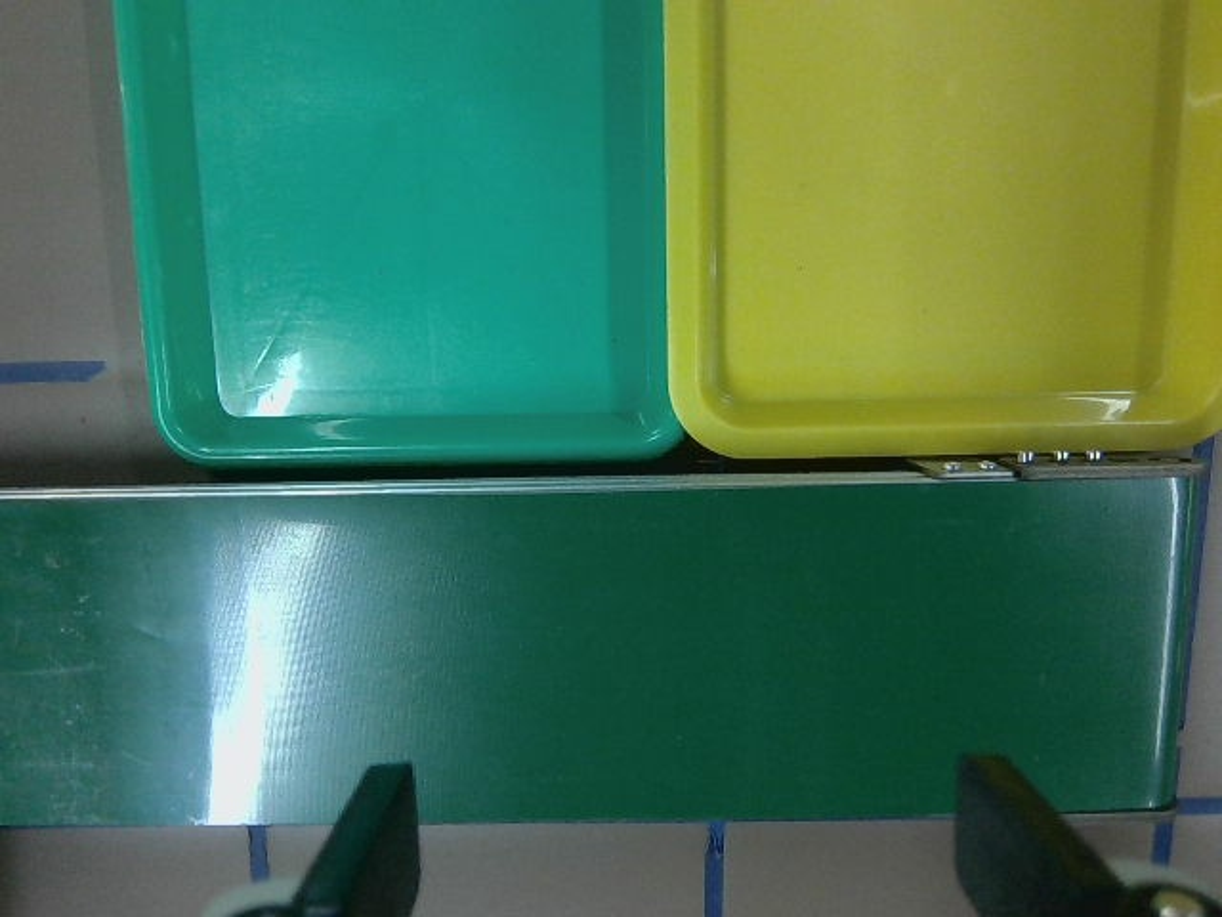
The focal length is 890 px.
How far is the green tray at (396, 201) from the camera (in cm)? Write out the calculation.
True size ≈ 23.8 cm
Edges: (136, 233), (663, 224)
Size in the image = √((663 − 136)² + (233 − 224)²) = 527 px
Depth = focal length × true size / size in the image = 890 × 23.8 / 527 = 40.2 cm
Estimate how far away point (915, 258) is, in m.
0.419
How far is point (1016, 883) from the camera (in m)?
0.123
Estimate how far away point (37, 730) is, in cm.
39.2
